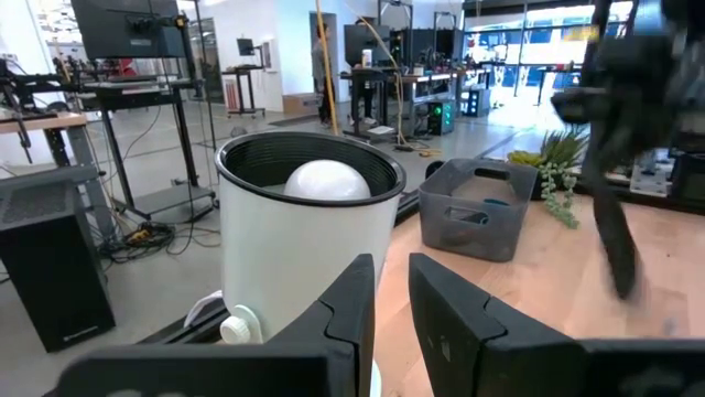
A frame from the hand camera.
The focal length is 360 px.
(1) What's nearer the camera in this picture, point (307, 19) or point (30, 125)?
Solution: Point (30, 125).
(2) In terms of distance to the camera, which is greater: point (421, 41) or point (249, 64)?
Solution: Point (249, 64).
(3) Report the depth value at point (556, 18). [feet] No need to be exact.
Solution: 15ft.
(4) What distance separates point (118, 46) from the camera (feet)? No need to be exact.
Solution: 6ft.
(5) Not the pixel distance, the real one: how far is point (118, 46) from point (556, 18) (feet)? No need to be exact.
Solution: 16ft.
